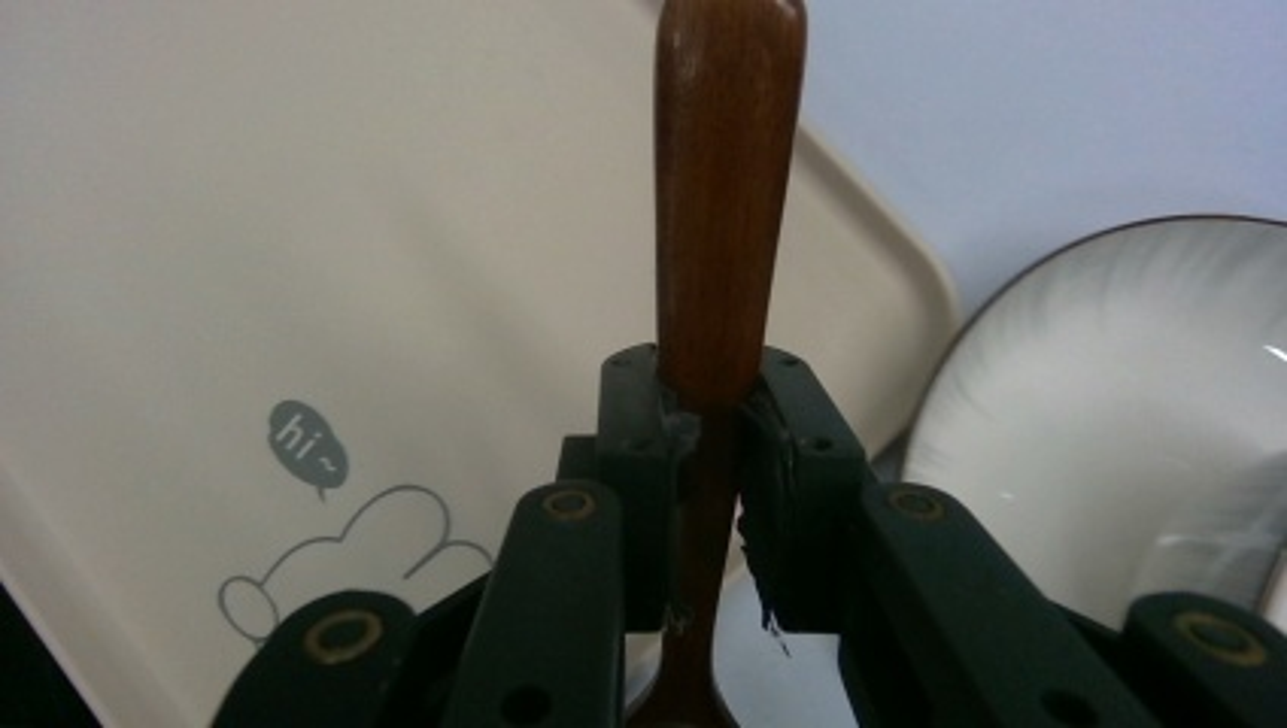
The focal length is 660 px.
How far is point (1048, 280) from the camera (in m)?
0.182
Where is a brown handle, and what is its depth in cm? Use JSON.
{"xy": [730, 40], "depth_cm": 7.0}
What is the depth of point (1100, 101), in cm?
21.8
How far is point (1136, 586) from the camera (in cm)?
19.0
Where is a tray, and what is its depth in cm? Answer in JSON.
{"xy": [329, 186], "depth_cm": 21.5}
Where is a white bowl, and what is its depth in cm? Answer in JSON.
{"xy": [1100, 432], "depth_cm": 19.7}
